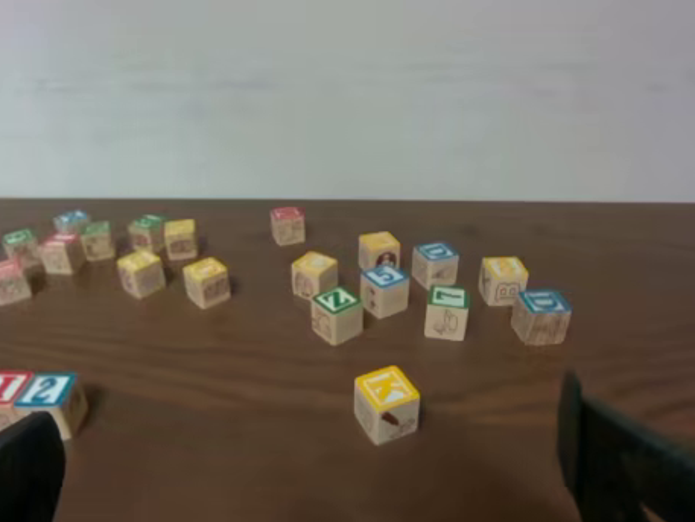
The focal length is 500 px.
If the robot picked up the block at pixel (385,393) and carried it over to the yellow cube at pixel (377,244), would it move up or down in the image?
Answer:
up
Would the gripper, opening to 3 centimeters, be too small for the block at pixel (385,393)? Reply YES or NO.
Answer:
YES
